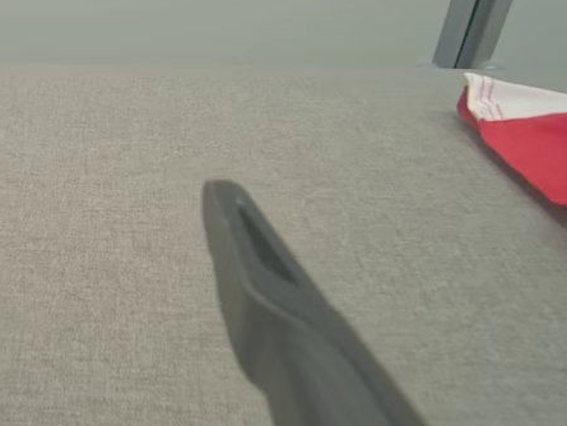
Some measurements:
Question: Depth estimate for the surface at (301, 198), please.
a. 60.7 centimeters
b. 30.2 centimeters
Answer: b. 30.2 centimeters

Question: I'd like to know which is nearer the camera: the surface at (361, 255) or the surface at (525, 168).
a. the surface at (525, 168)
b. the surface at (361, 255)
Answer: b. the surface at (361, 255)

Question: In three-dimensional space, how far apart are the surface at (361, 255) and the surface at (525, 168)?
a. 10.4 centimeters
b. 4.7 centimeters
Answer: a. 10.4 centimeters

Question: How much more distant from the viewpoint is the surface at (474, 157) than the surface at (365, 253)?
a. 14.6 centimeters
b. 7.7 centimeters
Answer: b. 7.7 centimeters

